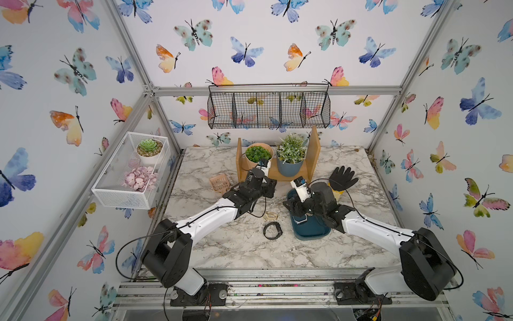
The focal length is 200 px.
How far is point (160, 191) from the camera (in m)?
1.097
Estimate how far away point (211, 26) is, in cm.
77.8
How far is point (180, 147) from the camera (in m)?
1.248
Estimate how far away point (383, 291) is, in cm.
59.3
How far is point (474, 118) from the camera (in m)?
0.635
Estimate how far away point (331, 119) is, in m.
1.111
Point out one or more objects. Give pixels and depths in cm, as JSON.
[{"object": "pink artificial flowers", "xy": [141, 178], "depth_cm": 63.5}, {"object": "black watch", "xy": [280, 233], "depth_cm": 86.8}, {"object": "white pot succulent", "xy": [148, 151], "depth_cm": 72.6}]
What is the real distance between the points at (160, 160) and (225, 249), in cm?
45.2
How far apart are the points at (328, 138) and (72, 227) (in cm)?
118.0
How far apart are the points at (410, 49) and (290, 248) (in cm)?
97.0
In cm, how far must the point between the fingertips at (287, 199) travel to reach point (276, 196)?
16.6
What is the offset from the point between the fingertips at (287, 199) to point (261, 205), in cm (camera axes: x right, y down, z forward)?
-11.0, 4.9, 13.7
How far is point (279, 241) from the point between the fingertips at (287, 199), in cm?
19.1
